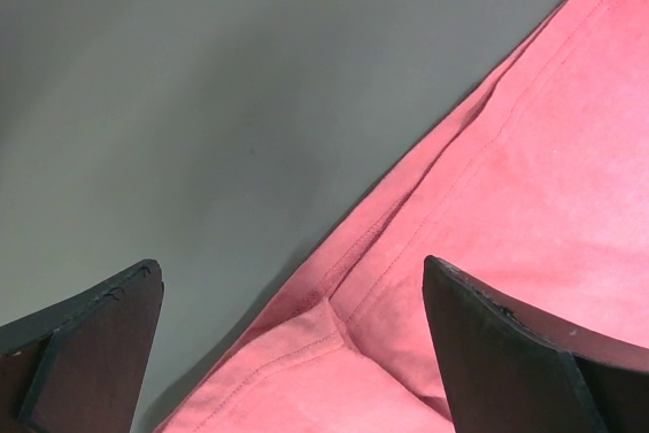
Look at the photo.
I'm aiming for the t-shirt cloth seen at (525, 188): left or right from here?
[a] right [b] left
[a] right

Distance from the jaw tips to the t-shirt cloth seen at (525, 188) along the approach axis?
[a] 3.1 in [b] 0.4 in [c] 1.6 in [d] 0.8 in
[a] 3.1 in

